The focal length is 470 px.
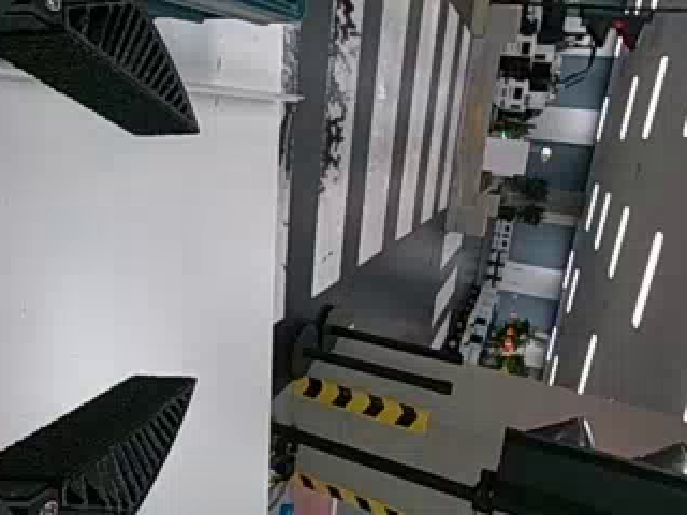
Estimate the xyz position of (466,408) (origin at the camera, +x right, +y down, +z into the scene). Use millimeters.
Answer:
(720, 882, 2679)

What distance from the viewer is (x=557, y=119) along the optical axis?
1354.4 centimetres

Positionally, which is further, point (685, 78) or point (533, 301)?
point (533, 301)

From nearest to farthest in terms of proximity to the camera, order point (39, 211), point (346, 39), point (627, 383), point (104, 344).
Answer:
point (39, 211), point (104, 344), point (346, 39), point (627, 383)

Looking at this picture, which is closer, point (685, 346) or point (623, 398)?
point (685, 346)

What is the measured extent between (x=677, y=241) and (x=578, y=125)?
979.1 centimetres

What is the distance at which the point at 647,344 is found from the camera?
204.02 inches

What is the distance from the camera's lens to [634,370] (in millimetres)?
5457

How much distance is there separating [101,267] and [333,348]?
289.2cm

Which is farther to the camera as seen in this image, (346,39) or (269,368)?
(346,39)

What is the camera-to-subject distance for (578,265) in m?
11.764

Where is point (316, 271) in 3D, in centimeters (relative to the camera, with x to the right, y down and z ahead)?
(-15.4, 8.2, 274.7)

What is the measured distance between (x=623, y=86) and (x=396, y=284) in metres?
9.192

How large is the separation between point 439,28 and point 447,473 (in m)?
3.724

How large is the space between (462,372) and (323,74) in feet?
6.760

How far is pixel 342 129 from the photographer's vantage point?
2707mm

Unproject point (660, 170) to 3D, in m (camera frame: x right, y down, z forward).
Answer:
(4.282, -1.177, 6.067)

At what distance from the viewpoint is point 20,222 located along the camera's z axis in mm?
358

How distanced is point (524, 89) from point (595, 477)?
8.008 meters

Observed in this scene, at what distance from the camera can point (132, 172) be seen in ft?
1.461

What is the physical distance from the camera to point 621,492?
59.16 inches

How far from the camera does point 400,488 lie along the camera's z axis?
2628 millimetres

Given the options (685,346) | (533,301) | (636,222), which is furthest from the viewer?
(533,301)
